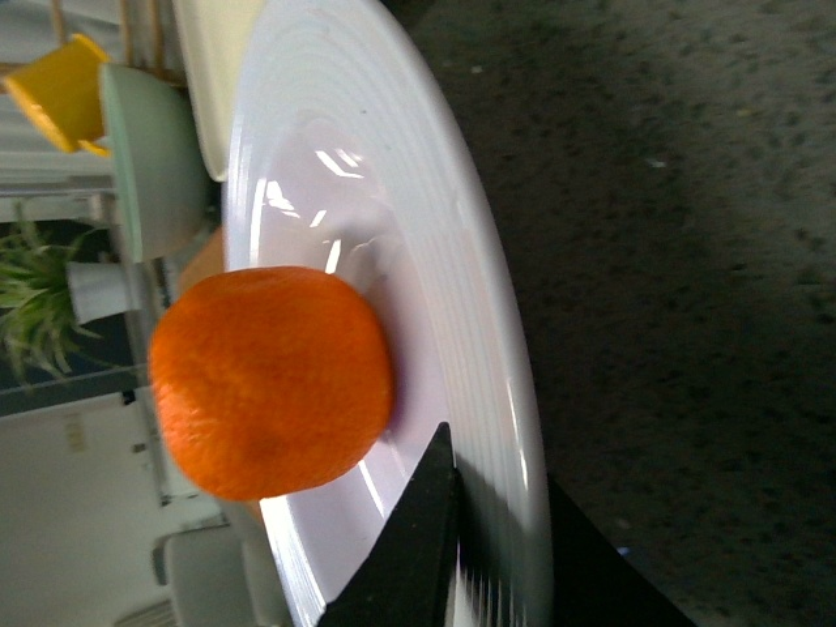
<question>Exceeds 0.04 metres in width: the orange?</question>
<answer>Yes</answer>
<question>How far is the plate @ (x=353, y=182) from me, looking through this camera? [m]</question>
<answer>Around 0.149 metres</answer>
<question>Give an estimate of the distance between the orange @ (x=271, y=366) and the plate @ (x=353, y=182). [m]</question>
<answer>Around 0.057 metres</answer>
